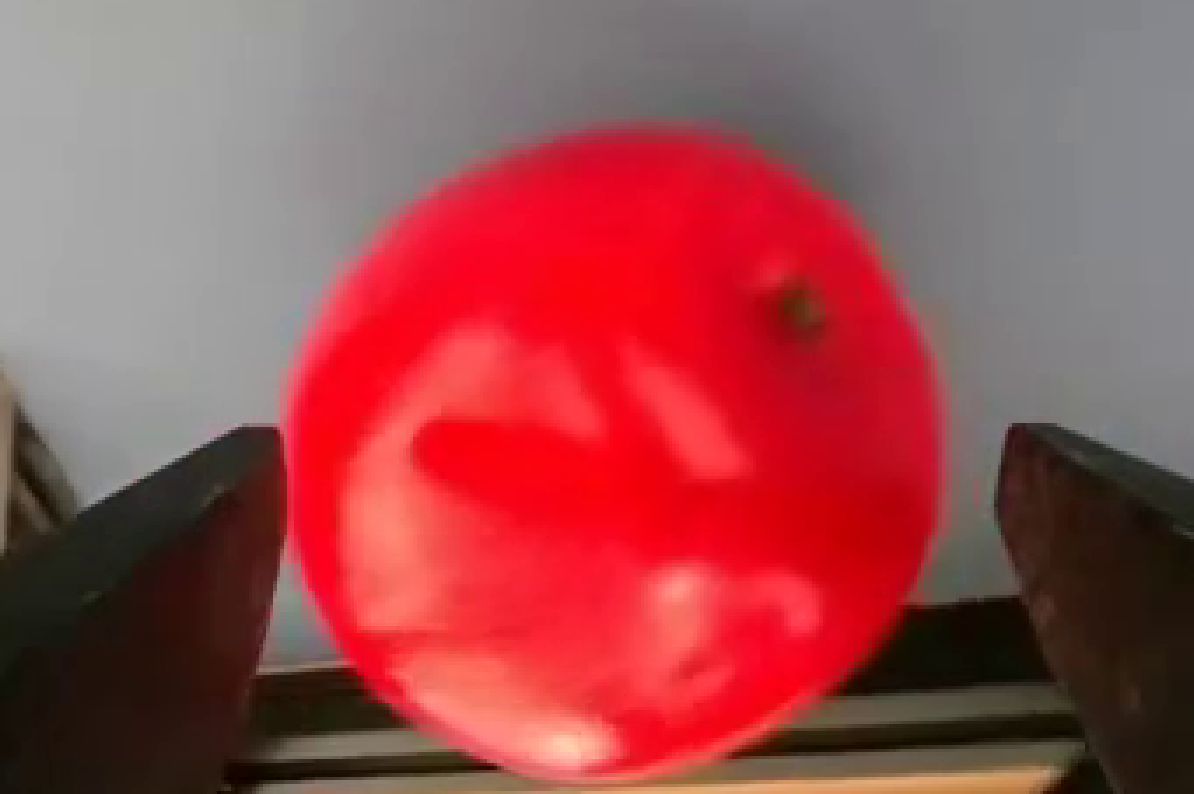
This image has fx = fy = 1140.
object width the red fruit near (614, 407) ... 3 in
